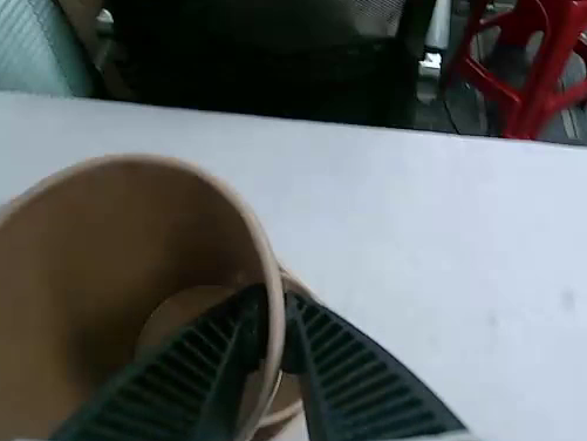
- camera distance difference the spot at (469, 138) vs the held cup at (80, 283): 31.5 centimeters.
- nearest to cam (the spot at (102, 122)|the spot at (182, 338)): The spot at (182, 338).
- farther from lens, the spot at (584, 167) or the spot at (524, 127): The spot at (524, 127).
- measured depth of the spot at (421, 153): 48.6 centimeters.
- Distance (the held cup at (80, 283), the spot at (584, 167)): 44.4 centimeters.
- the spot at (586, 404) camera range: 36.5 centimeters.
